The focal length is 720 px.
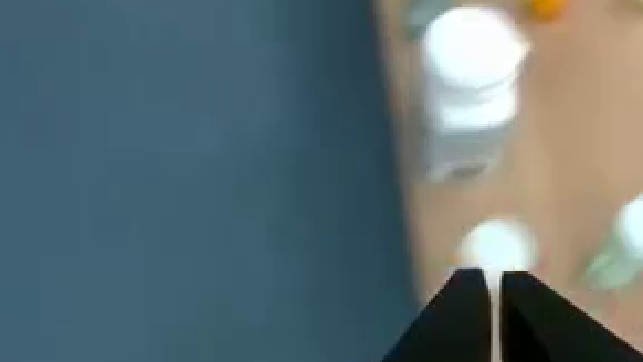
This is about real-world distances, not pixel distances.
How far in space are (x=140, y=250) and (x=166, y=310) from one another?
1.42 inches

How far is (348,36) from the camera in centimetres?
44.6

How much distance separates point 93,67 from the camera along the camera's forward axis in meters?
0.45

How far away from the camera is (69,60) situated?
1.469 feet

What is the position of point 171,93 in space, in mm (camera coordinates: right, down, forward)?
(-84, -50, 434)

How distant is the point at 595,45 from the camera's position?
38.1 cm

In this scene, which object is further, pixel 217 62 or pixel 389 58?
pixel 217 62

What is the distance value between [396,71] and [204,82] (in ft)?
0.39

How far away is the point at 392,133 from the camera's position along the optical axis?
414 millimetres

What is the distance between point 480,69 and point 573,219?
0.342 feet

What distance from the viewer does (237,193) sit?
404mm

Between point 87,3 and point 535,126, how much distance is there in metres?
0.28

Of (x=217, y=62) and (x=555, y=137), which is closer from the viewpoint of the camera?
(x=555, y=137)

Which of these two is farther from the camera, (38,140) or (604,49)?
(38,140)

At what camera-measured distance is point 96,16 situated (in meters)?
0.46

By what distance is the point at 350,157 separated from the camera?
0.41 metres

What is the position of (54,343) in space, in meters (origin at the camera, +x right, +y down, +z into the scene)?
(-0.127, 0.079, 0.374)

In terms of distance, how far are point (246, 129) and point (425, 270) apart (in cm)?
14.5

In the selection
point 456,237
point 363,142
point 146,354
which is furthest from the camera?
point 363,142

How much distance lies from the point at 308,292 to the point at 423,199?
79 millimetres

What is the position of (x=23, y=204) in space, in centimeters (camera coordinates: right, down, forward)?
(-15.4, 1.2, 40.8)

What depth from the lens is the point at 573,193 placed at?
13.55 inches

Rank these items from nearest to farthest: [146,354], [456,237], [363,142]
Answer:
[456,237], [146,354], [363,142]
